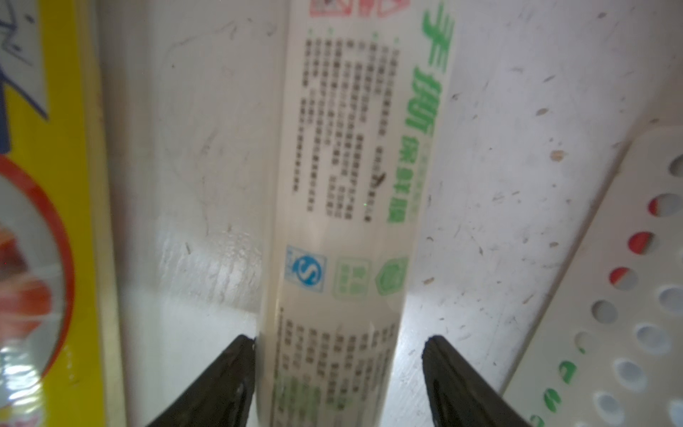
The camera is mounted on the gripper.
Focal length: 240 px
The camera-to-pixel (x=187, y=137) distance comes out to 91 millimetres.
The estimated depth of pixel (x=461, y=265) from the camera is 114 millimetres.
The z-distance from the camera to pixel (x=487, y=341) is 125 millimetres.
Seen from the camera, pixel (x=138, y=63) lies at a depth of 84 millimetres.
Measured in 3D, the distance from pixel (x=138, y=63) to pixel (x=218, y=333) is 106 millimetres.
